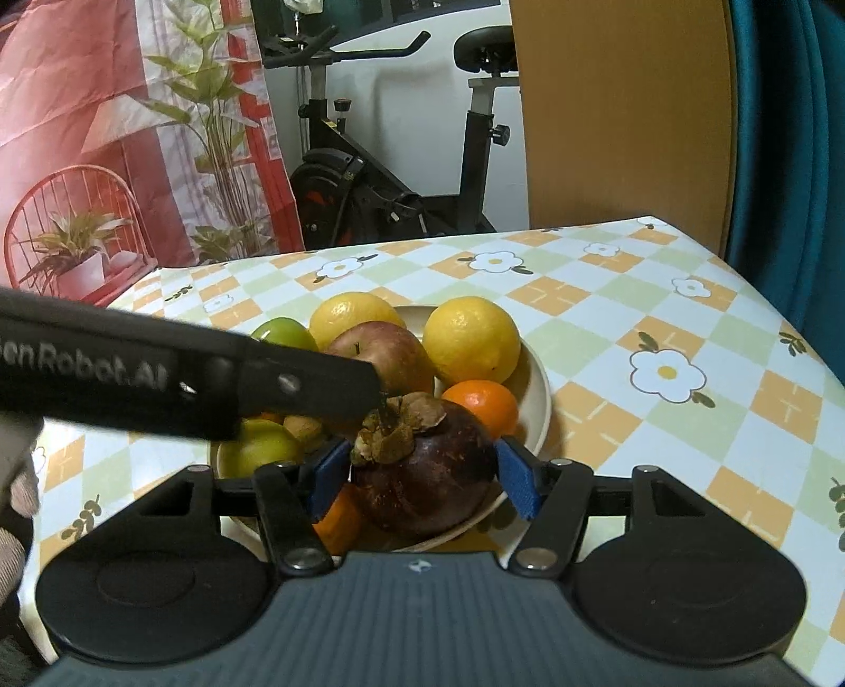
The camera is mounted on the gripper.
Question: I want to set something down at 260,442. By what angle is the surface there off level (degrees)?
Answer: About 11°

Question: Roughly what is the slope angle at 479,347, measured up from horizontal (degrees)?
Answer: About 44°

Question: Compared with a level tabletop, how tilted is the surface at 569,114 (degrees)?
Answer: About 89°

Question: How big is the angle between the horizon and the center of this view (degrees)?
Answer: About 34°

